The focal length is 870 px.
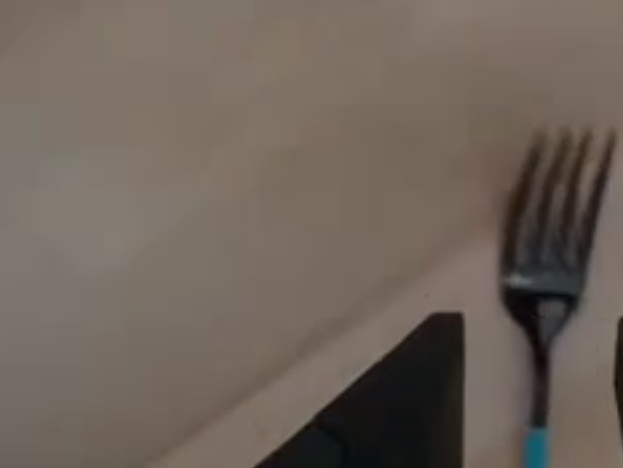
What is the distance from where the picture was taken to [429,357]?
89mm

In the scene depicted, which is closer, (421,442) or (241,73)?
(421,442)

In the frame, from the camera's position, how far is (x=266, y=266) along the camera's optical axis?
21.8 cm

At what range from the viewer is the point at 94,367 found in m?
0.224

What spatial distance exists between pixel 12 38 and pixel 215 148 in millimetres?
49

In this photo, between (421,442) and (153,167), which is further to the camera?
(153,167)

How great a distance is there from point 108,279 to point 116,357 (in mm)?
20

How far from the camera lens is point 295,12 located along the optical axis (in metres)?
0.202

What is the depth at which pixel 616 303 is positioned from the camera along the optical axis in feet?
0.730

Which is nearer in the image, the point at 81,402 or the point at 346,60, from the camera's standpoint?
the point at 346,60

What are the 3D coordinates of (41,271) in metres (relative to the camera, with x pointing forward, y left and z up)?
(0.217, 0.061, -0.009)

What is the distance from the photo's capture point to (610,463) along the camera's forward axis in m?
0.235

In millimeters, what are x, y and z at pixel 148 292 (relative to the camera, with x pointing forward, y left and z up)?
(219, 38, -14)

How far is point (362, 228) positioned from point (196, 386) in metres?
0.057

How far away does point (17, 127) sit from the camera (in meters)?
0.209

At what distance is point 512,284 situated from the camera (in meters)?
0.220

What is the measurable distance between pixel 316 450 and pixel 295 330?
0.153 metres

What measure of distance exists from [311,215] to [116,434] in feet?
0.242

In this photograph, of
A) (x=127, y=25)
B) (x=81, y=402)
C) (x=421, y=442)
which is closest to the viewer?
(x=421, y=442)

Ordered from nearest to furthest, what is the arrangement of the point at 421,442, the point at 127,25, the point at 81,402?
the point at 421,442, the point at 127,25, the point at 81,402

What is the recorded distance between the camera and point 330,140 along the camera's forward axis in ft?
0.690

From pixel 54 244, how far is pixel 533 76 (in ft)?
0.395

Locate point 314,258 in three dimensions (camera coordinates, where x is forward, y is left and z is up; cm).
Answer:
(21.8, -0.2, -0.6)
